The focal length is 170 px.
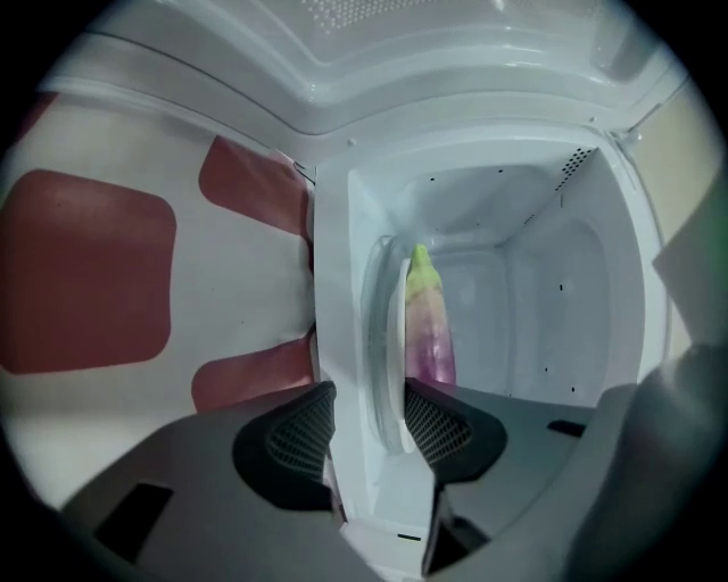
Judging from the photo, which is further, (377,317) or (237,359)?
(377,317)

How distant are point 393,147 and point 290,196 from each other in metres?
0.073

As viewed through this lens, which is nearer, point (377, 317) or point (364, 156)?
point (364, 156)

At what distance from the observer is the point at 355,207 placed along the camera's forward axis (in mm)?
100

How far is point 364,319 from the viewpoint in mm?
100

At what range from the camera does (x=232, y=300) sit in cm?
6.9

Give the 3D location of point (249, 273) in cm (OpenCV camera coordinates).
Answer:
(-5.9, -1.0, 7.8)

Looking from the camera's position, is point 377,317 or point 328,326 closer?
point 328,326

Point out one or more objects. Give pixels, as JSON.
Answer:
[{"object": "eggplant", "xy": [429, 329]}]

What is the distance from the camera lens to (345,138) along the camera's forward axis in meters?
0.076

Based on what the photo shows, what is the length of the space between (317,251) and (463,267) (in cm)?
26.7

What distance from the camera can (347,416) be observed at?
0.317 feet

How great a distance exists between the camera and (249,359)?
74 millimetres

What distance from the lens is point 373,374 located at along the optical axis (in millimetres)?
100

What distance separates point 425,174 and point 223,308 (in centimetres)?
14.2

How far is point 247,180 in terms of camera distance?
7.4 cm

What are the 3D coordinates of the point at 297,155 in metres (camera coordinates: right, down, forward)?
(-0.042, -0.085, 0.084)

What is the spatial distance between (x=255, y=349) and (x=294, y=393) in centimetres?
3.0
